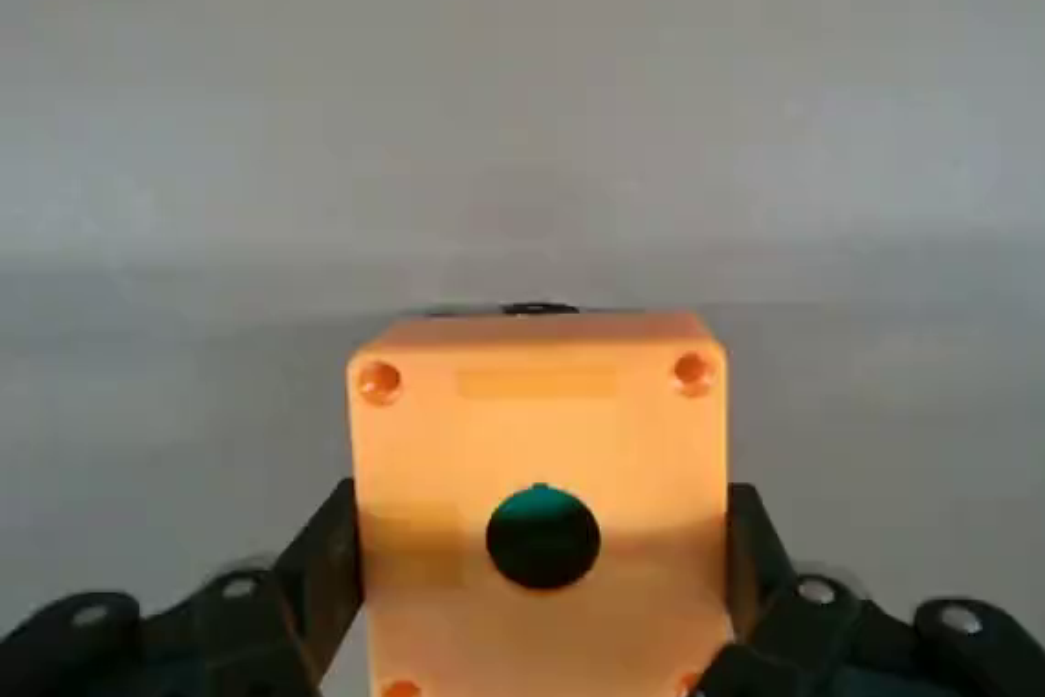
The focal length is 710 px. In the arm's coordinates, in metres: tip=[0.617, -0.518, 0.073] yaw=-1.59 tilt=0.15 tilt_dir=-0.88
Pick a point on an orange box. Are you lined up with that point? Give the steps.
Orange box: pixel (479, 413)
Spot straight below the gripper: (552, 503)
Error right in the image ≈ -0.014 m
Error up in the image ≈ 0.025 m
Image right, in the arm's axes = (cos(yaw), sin(yaw)) = (cos(-1.59), sin(-1.59)) = (-0.019, -1.000)
Image up, in the arm's axes = (-sin(yaw), cos(yaw)) = (1.000, -0.019)
Move = error right * image right + error up * image up = -0.014 * (-0.019, -1.000) + 0.025 * (1.000, -0.019) = (0.025, 0.014) m
Goal = tip + move = (0.617, -0.518) + (0.025, 0.014) = (0.642, -0.504) m
Distance to move = sqrt(0.025^2 + 0.014^2) = 0.029 m
Lined up (within 0.02 m)? 0.029 >= 0.02, so no
